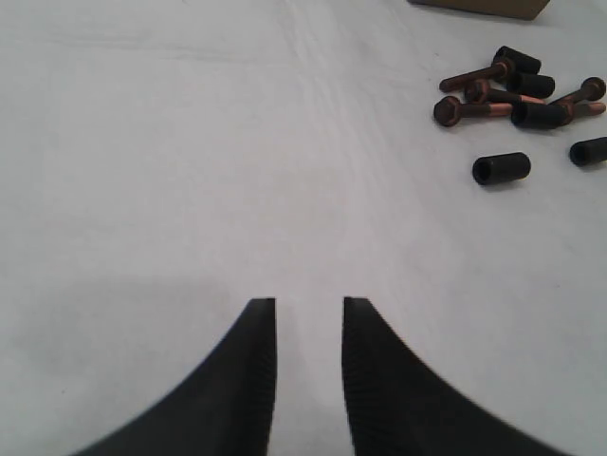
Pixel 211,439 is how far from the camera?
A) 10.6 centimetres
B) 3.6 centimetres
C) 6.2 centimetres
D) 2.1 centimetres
C
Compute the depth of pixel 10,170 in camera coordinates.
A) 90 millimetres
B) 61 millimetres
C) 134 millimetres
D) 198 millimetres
D
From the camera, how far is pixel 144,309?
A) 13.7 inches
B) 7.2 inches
B
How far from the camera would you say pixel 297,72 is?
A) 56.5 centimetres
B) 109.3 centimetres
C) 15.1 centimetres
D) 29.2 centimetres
D
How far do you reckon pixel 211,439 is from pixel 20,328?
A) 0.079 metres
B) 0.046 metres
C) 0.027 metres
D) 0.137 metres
D
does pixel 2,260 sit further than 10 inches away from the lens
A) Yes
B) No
B
